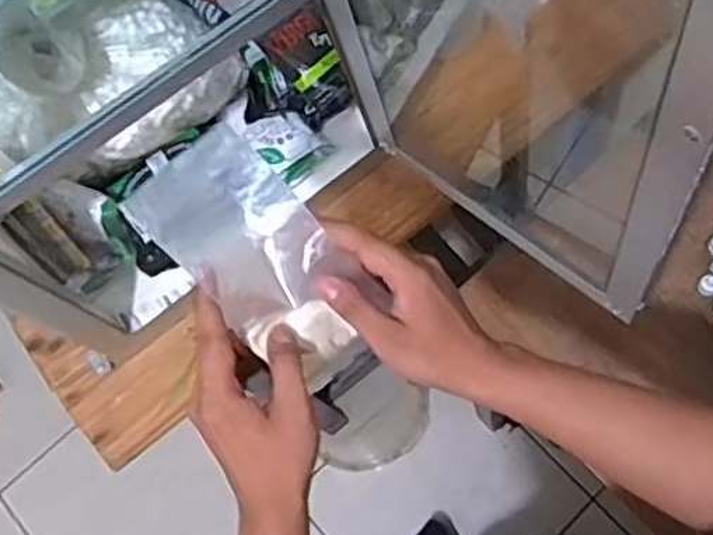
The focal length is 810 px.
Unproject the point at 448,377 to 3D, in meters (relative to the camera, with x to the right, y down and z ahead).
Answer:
(0.063, 0.073, 0.533)

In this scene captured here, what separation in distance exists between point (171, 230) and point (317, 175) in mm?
255

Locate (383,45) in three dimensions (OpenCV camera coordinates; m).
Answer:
(0.028, -0.218, 0.785)

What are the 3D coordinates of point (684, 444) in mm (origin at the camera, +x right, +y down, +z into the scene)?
(204, 110, 481)

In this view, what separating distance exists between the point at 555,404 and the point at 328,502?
3.511 feet

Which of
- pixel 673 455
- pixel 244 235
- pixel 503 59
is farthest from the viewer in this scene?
pixel 503 59

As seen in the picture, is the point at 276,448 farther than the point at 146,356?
No

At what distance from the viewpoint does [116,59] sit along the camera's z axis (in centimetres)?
71.4

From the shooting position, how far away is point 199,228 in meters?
0.525

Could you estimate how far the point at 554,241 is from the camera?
0.845 meters

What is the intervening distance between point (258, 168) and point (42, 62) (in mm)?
231

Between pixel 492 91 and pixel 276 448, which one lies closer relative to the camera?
pixel 276 448

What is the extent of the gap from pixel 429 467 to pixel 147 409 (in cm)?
82.7

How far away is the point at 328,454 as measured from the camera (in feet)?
5.023

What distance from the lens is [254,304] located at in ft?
1.767

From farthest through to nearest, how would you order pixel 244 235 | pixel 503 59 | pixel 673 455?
pixel 503 59
pixel 244 235
pixel 673 455

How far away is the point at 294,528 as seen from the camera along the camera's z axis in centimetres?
51.7

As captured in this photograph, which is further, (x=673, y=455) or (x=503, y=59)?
(x=503, y=59)

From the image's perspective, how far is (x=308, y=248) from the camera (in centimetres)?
54.3

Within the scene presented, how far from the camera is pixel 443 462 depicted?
1.490 meters

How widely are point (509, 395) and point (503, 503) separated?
1.003 m

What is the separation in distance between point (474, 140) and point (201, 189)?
0.365m

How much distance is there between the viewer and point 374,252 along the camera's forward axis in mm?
533
